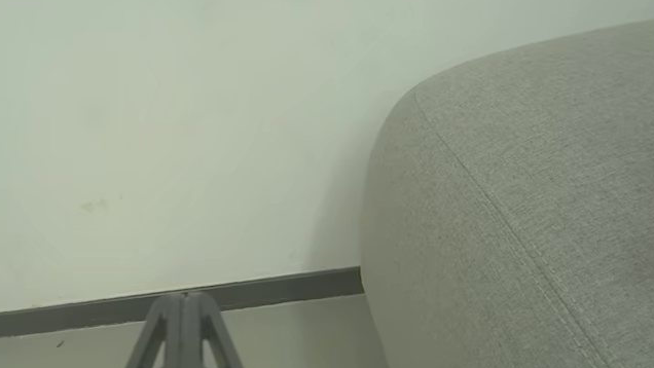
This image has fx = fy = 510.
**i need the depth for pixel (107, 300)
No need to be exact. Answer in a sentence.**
That's 70 centimetres.

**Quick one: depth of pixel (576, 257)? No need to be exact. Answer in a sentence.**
It's about 27 centimetres away.

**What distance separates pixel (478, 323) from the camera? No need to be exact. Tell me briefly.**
Estimated at 30 centimetres.

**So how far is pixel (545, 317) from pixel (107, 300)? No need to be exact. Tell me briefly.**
Around 62 centimetres.

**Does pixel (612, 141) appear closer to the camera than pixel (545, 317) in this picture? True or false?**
False

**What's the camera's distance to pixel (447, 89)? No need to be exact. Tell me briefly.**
Approximately 47 centimetres.

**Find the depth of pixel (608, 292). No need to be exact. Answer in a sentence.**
Its depth is about 25 centimetres.

